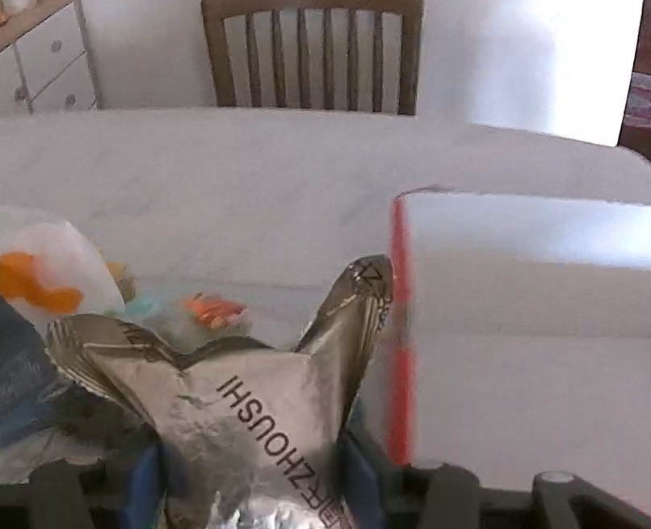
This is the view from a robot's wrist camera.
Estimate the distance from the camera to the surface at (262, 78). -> Maybe 129cm.
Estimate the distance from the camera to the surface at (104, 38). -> Maybe 130cm.
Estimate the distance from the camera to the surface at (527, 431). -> Maybe 35cm.
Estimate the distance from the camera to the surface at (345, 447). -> Maybe 12cm.
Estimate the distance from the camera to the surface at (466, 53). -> Maybe 128cm.
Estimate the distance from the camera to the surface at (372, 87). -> Maybe 127cm.
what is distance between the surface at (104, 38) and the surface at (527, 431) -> Roughly 132cm.
